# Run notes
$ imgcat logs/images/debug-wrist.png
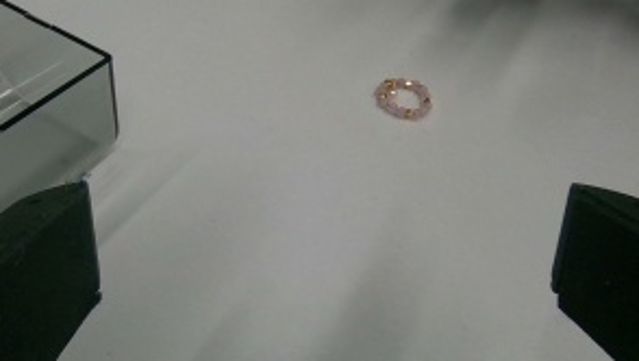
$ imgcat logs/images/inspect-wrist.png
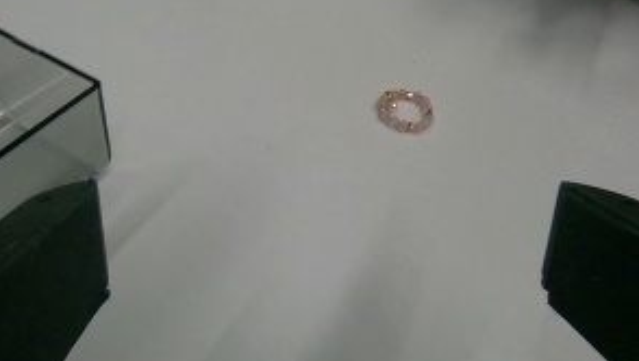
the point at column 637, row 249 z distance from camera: 7.4 centimetres
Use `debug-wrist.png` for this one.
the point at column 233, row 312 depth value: 14.8 centimetres
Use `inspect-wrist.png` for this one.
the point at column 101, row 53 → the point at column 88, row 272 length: 16.7 centimetres
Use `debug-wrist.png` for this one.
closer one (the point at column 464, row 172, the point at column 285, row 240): the point at column 285, row 240
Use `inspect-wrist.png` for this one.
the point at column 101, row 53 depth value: 21.3 centimetres
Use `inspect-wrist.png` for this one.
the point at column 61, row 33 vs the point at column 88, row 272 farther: the point at column 61, row 33
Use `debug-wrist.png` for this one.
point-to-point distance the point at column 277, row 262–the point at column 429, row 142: 9.6 centimetres
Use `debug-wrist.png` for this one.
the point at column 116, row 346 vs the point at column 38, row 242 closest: the point at column 38, row 242
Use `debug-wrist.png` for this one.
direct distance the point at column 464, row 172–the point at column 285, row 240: 8.9 centimetres
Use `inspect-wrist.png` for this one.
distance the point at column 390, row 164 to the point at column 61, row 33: 16.7 centimetres
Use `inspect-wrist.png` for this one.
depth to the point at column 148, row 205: 16.8 centimetres
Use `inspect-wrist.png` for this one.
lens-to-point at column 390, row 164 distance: 20.5 centimetres
